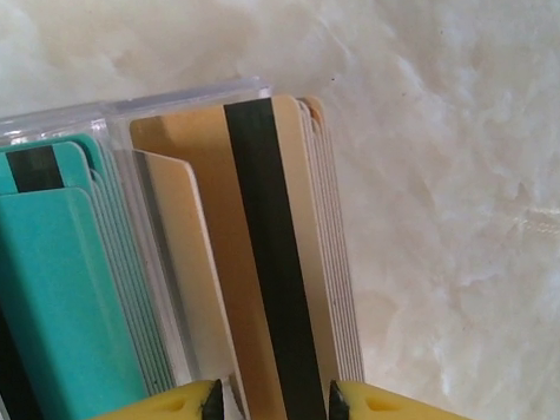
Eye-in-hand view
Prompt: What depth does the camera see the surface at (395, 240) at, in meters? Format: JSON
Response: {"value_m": 0.205}

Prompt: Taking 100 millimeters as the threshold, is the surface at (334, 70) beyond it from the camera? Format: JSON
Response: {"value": true}

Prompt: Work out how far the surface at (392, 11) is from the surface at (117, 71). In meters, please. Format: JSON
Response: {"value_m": 0.110}

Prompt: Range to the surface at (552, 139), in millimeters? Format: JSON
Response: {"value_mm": 248}

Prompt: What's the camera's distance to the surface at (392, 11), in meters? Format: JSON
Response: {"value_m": 0.186}

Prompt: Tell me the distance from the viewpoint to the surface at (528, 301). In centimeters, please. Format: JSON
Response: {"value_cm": 26.0}

